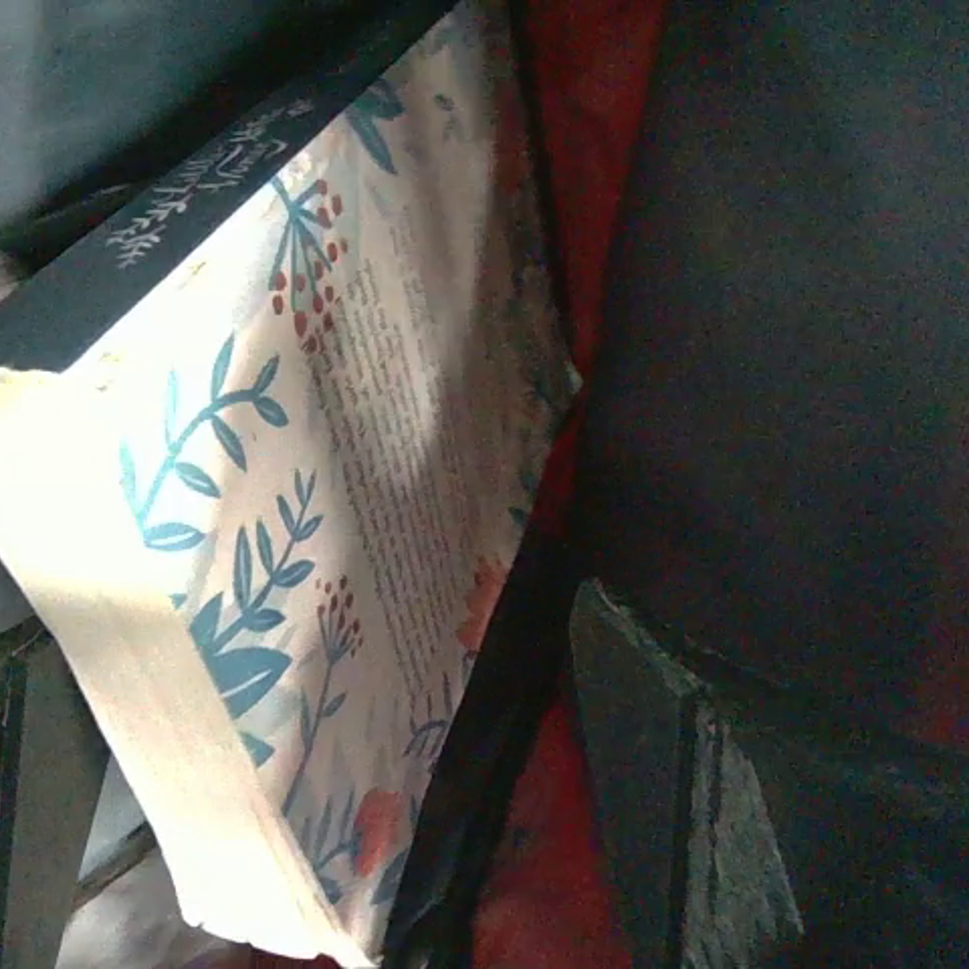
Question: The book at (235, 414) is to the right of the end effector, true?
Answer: No

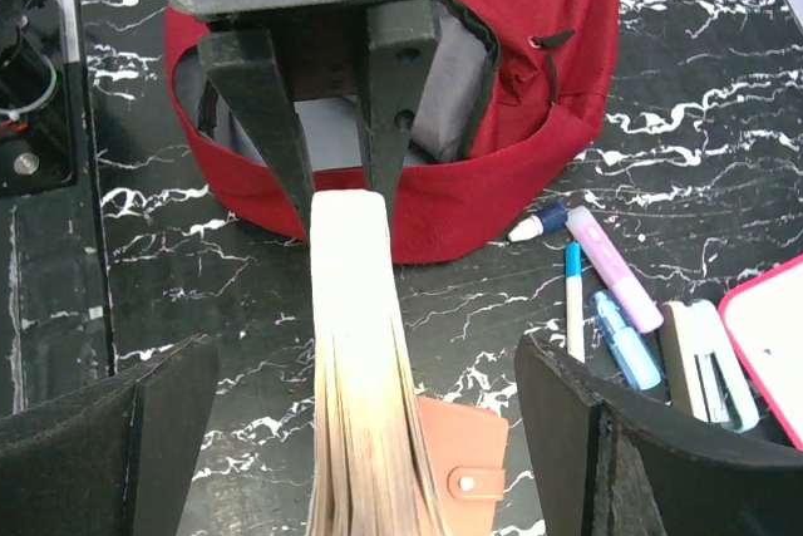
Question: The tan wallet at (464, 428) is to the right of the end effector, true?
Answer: Yes

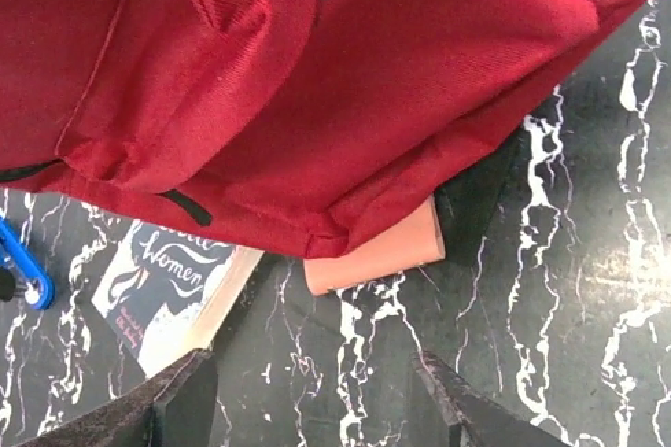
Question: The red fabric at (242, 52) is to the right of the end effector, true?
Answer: No

